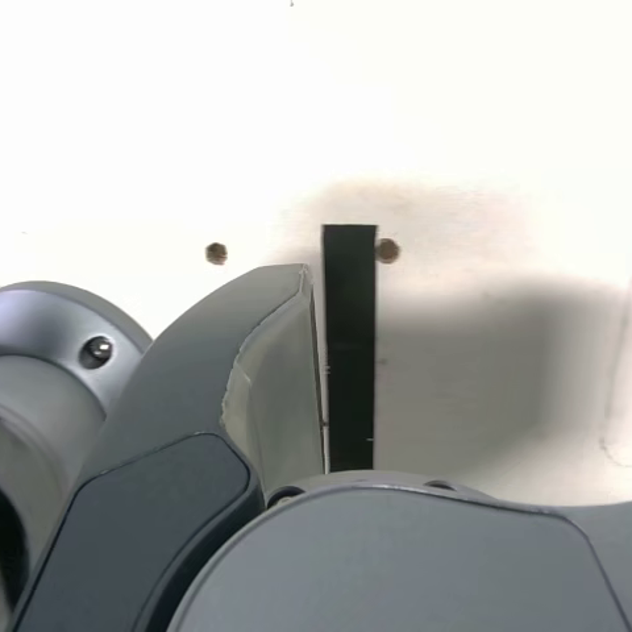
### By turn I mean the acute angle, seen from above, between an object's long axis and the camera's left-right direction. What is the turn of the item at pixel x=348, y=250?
About 88 deg

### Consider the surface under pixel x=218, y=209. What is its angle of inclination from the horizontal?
About 0 deg

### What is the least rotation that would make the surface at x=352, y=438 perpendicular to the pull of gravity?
About 0 deg

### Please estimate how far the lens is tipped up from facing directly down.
About 23 deg

